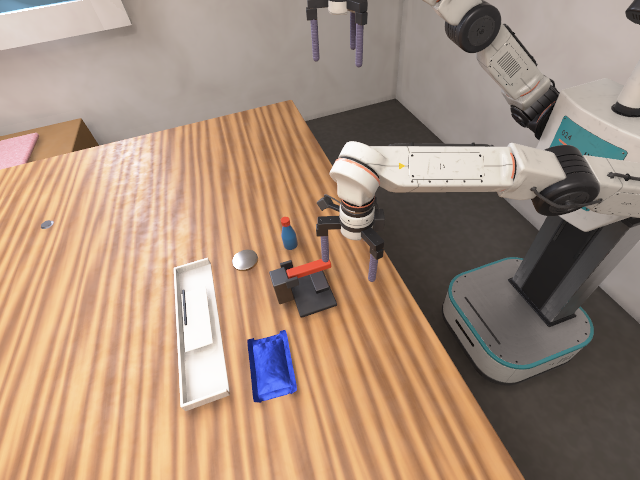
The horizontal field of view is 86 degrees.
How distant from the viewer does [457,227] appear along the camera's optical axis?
88.09 inches

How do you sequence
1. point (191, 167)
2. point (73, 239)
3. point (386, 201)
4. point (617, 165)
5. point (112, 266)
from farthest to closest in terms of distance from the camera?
point (386, 201) → point (191, 167) → point (73, 239) → point (112, 266) → point (617, 165)

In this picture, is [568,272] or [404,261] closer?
[568,272]

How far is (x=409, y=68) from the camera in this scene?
3.04 metres

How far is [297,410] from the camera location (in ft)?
2.89

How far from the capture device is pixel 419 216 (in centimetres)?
233.3

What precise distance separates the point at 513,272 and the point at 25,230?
2.18 metres

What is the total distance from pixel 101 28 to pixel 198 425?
2.51 m

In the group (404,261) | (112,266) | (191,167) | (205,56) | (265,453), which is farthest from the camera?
(205,56)

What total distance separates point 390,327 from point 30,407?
102.0cm

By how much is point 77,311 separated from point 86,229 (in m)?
0.41

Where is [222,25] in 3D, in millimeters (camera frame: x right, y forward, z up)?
(-719, 2550, 1582)

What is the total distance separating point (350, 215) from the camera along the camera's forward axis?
650 millimetres

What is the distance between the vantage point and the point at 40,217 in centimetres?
148.9

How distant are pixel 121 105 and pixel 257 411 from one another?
2736mm

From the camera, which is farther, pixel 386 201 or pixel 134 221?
pixel 386 201

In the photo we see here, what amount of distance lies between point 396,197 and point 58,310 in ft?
6.61

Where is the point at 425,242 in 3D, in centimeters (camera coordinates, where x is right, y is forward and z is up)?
(66.5, 217.8, -1.6)

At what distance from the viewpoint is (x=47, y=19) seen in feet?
6.91

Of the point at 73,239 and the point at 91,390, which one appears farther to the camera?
the point at 73,239

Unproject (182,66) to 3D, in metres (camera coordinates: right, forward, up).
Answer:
(-1.055, 2.653, 1.331)

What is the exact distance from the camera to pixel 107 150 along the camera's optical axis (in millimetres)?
1811

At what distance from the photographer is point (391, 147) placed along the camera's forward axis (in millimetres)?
583
